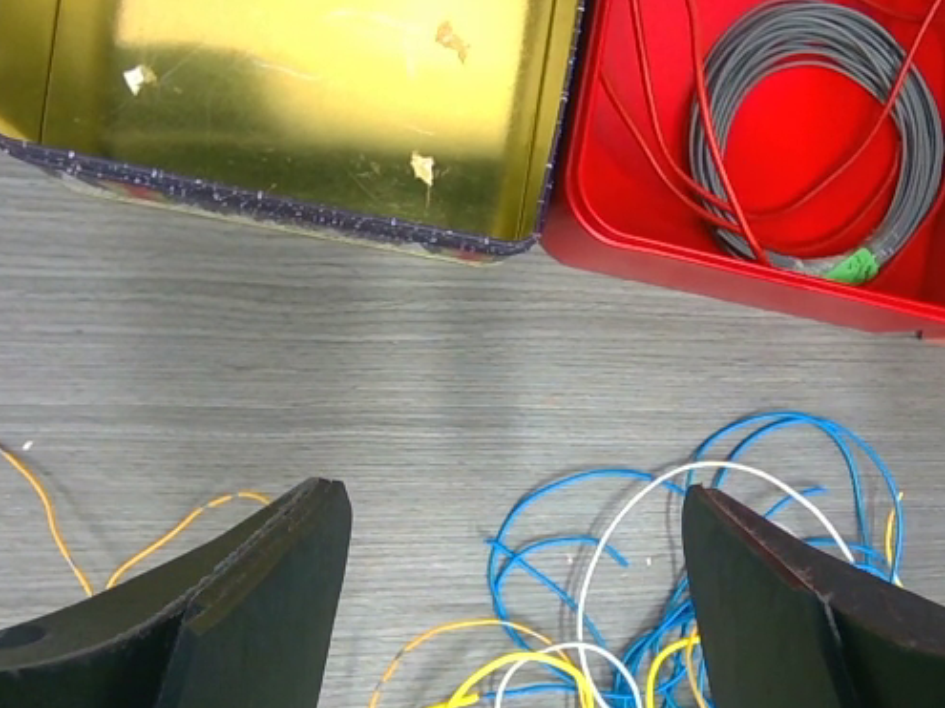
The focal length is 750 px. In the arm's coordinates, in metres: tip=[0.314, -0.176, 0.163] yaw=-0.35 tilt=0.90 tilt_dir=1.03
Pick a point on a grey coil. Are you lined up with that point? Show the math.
Grey coil: pixel (785, 35)
Going straight down, the gripper lands at: (429, 457)
Offset right in the image ≈ 0.145 m
Offset up in the image ≈ 0.174 m
Image right, in the arm's axes = (cos(yaw), sin(yaw)) = (cos(-0.35), sin(-0.35)) = (0.939, -0.343)
Image up, in the arm's axes = (-sin(yaw), cos(yaw)) = (0.343, 0.939)
Move = offset right · image right + offset up · image up = 0.145 · (0.939, -0.343) + 0.174 · (0.343, 0.939) = (0.196, 0.114) m
New position = tip + move = (0.314, -0.176) + (0.196, 0.114) = (0.510, -0.062) m
Length of the move = √(0.196² + 0.114²) = 0.227 m
Lined up (within 0.02 m)? 0.227 ≥ 0.02, so no
